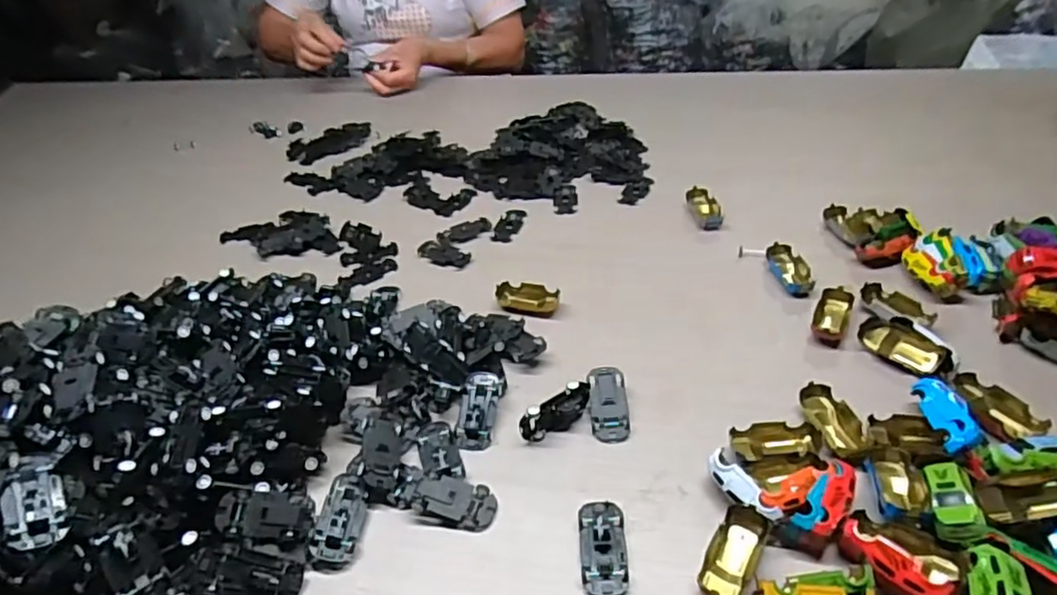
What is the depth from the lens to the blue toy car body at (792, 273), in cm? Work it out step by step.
Edges: (771, 245), (809, 294)
True size parallel to the image plane ≈ 6.1 cm
Size in the image = √((809 − 771)² + (294 − 245)²) = 62 px
Focal length ≈ 640 px
Distance = focal length × true size ÷ size in the image = 640 × 6.1 ÷ 62 = 63.0 cm
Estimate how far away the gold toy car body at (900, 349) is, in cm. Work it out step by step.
Edges: (862, 323), (953, 369)
True size parallel to the image plane ≈ 8.5 cm
Size in the image = √((953 − 862)² + (369 − 323)²) = 102 px
Distance = focal length × true size ÷ size in the image = 640 × 8.5 ÷ 102 = 53.3 cm
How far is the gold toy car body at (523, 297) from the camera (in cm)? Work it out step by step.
Edges: (494, 293), (559, 303)
True size parallel to the image plane ≈ 6.5 cm
Size in the image = √((559 − 494)² + (303 − 293)²) = 66 px
Distance = focal length × true size ÷ size in the image = 640 × 6.5 ÷ 66 = 63.0 cm
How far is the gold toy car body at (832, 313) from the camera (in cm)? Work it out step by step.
Edges: (840, 286), (825, 345)
True size parallel to the image plane ≈ 5.5 cm
Size in the image = √((840 − 825)² + (345 − 286)²) = 61 px
Distance = focal length × true size ÷ size in the image = 640 × 5.5 ÷ 61 = 57.7 cm
